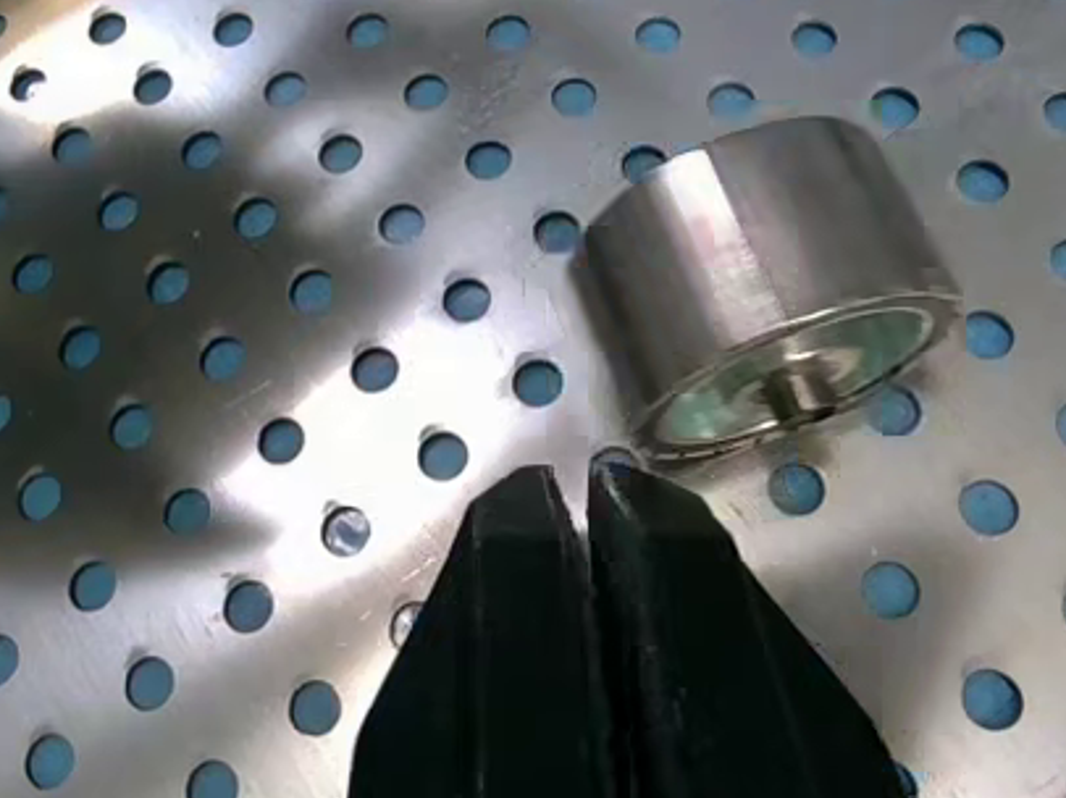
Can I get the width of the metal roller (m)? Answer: about 0.033 m
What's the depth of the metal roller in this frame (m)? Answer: about 0.098 m
